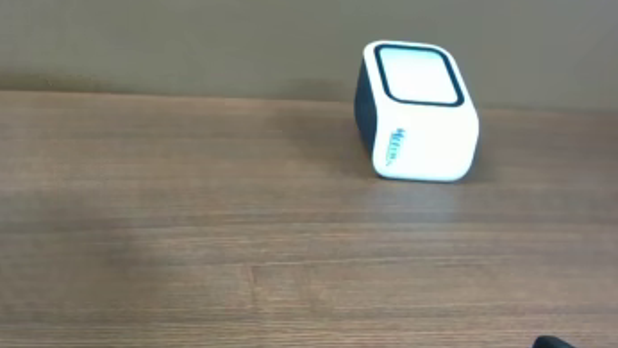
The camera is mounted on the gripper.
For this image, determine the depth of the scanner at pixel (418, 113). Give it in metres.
The camera is 0.502 m from the scanner at pixel (418, 113).
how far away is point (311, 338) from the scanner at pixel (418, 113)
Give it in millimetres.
Looks like 234 mm.
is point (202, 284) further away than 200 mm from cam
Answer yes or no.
yes
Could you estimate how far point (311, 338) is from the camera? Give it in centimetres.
It's roughly 34.4 cm from the lens.
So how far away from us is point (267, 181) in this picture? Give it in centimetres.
It's about 48.7 cm away.
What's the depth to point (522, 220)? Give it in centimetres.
About 49.6 cm.
